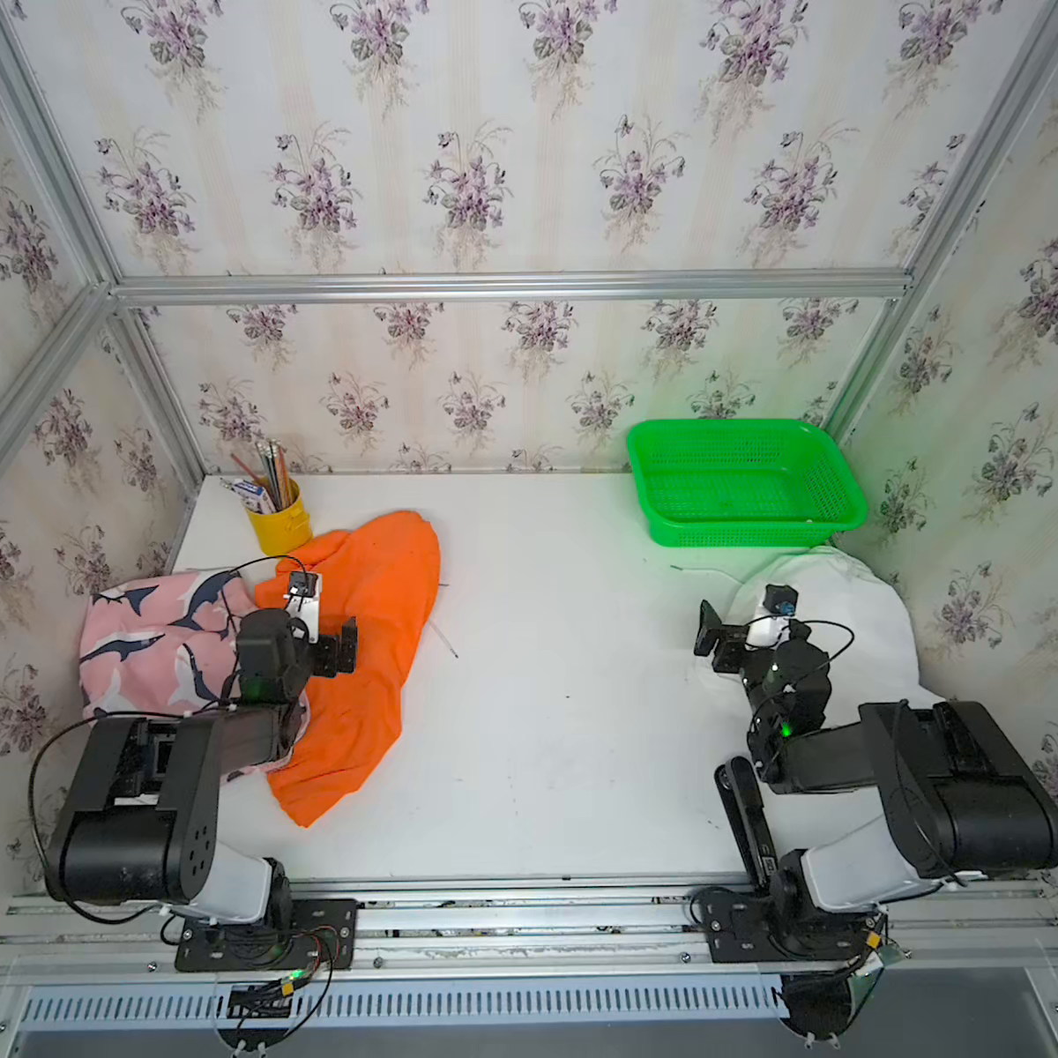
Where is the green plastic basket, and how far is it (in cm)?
(703, 484), 122.7 cm
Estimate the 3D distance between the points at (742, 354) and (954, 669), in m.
0.583
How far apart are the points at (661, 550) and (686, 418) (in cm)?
25.6
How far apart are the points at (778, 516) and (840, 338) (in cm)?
31.5
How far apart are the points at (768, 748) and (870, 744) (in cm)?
21.7
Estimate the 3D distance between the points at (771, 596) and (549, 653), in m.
0.334
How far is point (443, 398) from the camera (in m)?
1.158
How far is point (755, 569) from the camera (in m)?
1.078
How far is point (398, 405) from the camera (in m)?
1.166
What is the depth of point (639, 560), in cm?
110.9
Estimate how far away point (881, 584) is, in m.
1.029
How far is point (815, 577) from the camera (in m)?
1.021
